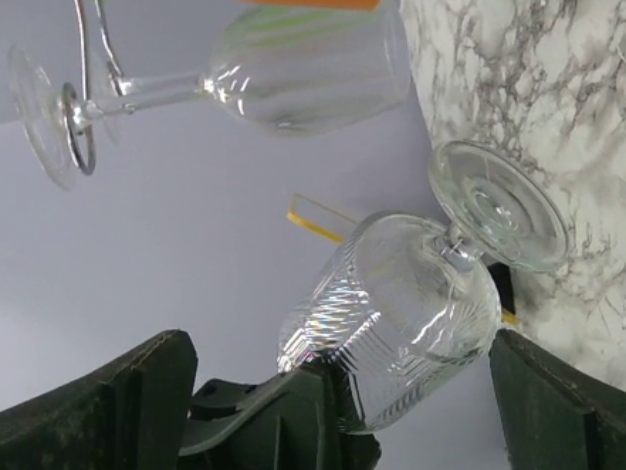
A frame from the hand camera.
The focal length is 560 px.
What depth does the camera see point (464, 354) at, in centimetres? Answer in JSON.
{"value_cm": 19.0}
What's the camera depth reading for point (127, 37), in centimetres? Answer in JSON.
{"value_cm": 89.9}
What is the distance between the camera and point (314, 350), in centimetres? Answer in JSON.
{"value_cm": 21.1}
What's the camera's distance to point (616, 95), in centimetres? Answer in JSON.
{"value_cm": 37.6}
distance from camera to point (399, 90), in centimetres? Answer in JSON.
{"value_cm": 29.7}
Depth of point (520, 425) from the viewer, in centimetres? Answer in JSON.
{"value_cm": 11.6}
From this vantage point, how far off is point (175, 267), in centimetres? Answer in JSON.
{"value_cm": 94.7}
